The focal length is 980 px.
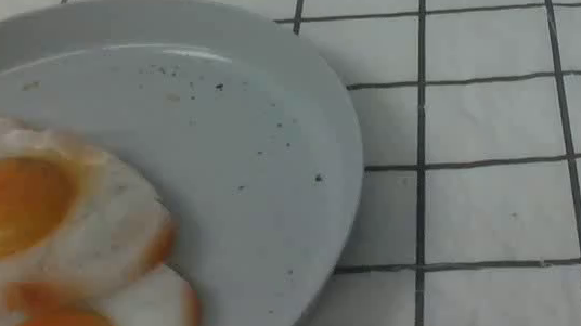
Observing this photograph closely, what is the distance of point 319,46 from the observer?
0.364 m

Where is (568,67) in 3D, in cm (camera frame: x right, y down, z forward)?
(9.6, -3.3, 33.3)

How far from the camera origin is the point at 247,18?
35.3 centimetres

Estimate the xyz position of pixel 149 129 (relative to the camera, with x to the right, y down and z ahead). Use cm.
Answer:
(-4.8, -1.2, 34.5)

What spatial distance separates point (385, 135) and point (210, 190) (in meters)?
0.059

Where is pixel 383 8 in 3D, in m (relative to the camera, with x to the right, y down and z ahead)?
(0.035, -0.060, 0.373)

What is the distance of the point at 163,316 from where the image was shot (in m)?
0.281

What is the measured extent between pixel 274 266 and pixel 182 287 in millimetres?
27

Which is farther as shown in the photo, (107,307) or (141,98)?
(141,98)

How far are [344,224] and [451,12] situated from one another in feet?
0.383

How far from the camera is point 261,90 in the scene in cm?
34.7

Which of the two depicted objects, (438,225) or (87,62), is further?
(87,62)

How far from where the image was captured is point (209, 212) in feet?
1.029

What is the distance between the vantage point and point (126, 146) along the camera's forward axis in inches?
13.42

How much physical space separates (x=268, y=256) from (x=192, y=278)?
0.023 meters

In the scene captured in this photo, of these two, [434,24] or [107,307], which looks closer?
[107,307]

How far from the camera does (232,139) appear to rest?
0.334 meters

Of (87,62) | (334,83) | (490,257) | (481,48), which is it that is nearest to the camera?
(490,257)

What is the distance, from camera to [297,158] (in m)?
0.322

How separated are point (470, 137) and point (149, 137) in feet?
0.358

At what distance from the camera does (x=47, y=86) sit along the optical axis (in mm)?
369

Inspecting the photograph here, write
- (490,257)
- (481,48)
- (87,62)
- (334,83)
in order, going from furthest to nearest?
(87,62), (481,48), (334,83), (490,257)

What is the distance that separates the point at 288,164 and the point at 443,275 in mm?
67
